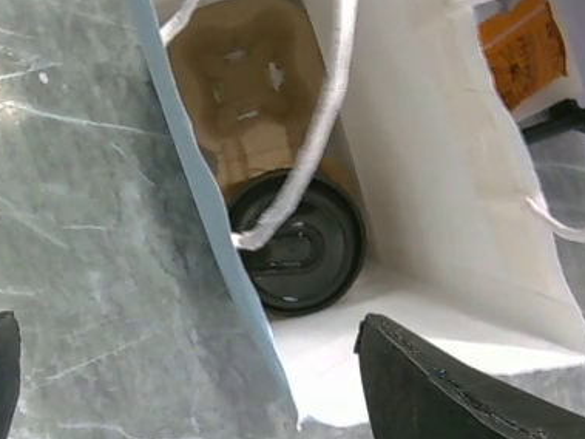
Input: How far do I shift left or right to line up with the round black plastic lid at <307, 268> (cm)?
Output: Right 5.9 cm
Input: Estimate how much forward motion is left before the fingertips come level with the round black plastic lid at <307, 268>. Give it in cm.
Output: Roughly 13.4 cm
